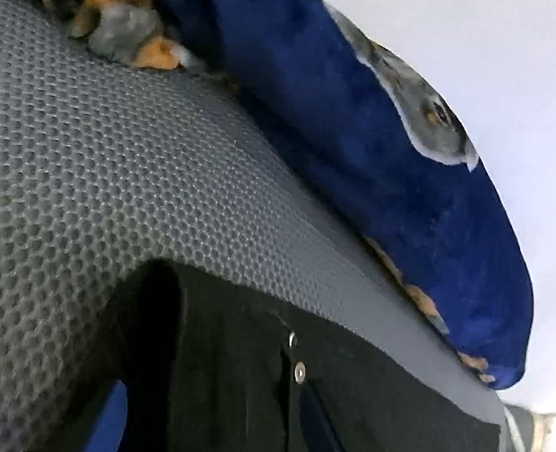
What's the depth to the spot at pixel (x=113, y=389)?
That's 9.2 centimetres.

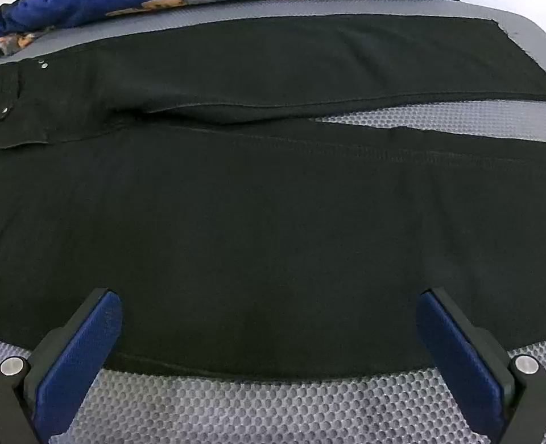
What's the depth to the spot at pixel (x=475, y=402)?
That's 7.0 centimetres.

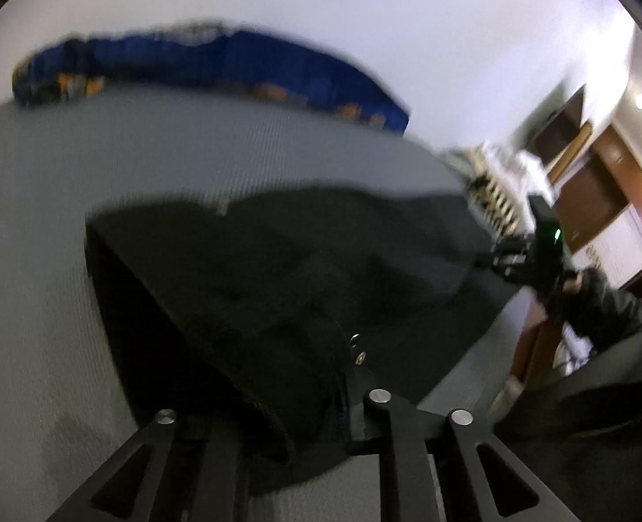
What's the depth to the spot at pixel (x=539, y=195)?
That's 29.2 centimetres.

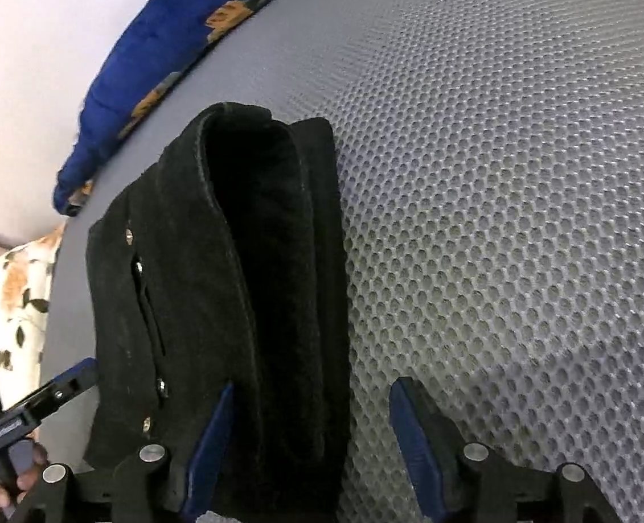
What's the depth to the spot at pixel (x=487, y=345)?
That's 9.5 centimetres.

